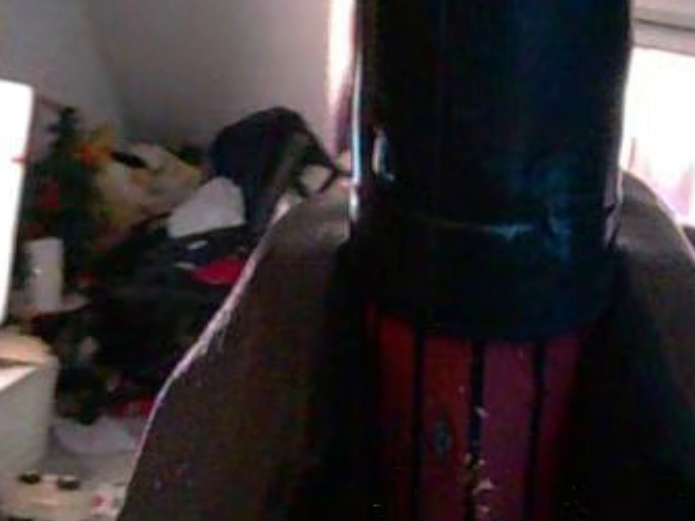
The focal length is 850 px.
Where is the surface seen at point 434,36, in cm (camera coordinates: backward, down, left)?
(-6.0, -1.6, -0.6)

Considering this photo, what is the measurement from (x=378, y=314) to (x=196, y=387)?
15 millimetres

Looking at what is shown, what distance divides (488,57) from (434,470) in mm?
34

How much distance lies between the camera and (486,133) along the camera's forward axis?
60mm

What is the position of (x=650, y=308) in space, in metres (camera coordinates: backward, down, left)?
(-0.067, 0.004, -0.024)

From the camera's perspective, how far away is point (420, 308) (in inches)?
2.61

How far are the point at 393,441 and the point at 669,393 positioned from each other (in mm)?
22

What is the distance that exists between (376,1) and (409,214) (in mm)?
17

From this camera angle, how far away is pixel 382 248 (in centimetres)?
6.7

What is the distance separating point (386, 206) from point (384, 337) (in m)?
0.011

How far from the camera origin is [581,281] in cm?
6.5

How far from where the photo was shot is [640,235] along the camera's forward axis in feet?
0.237

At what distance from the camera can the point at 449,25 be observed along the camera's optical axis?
0.059 meters

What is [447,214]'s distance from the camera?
0.207 ft

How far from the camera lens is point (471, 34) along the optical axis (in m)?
0.059

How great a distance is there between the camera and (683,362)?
0.064 metres

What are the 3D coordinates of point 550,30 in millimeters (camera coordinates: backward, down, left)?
(-58, -16, -14)
